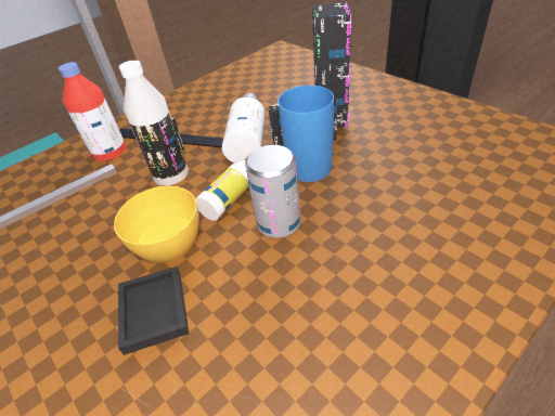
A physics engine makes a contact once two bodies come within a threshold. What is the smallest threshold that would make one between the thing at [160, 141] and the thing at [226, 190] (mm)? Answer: 85 millimetres
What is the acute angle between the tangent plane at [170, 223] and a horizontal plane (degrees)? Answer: 1 degree
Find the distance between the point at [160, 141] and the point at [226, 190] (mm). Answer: 136 millimetres
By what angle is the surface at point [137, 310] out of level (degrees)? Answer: 0 degrees
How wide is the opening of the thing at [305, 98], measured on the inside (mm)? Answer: 80 millimetres
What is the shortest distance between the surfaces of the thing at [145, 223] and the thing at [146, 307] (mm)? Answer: 16 millimetres
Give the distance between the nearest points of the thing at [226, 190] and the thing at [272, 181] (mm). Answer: 46 millimetres
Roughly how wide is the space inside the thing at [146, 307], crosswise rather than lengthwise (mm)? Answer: 64 millimetres
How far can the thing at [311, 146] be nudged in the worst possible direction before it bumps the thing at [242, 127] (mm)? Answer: 44 millimetres
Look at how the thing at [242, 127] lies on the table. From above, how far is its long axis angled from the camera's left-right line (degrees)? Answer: 88 degrees
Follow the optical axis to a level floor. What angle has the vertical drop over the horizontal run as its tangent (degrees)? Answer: 44 degrees
